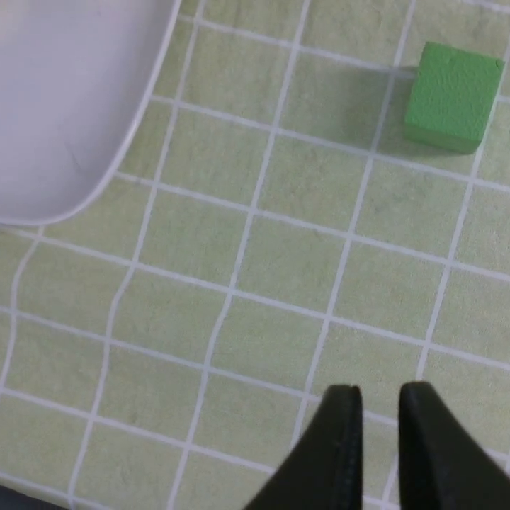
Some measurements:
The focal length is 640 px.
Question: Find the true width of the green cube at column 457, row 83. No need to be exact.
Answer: Roughly 34 mm.

